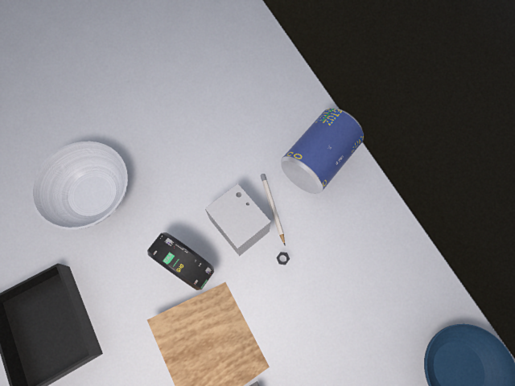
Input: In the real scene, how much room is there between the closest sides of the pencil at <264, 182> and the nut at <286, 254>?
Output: Approximately 1.0 cm
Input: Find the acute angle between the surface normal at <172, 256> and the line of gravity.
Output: Approximately 0°
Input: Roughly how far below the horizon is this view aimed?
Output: Approximately 70°
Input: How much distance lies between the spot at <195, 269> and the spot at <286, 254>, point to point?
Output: Approximately 13.5 cm
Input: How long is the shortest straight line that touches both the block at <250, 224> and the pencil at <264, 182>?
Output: Approximately 1.1 cm
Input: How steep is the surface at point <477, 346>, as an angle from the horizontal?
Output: Approximately 37°
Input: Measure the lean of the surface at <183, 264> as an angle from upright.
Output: Approximately 69°
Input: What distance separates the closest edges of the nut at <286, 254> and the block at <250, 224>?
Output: Approximately 3.3 cm
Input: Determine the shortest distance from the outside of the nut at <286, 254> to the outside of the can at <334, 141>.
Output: Approximately 9.3 cm
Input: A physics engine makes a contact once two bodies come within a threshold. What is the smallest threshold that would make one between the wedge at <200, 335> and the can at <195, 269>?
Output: Approximately 0.8 cm
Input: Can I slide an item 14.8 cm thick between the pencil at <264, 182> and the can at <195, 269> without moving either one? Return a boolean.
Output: False
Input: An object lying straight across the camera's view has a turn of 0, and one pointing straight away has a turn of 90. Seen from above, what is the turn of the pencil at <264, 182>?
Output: Approximately 74°
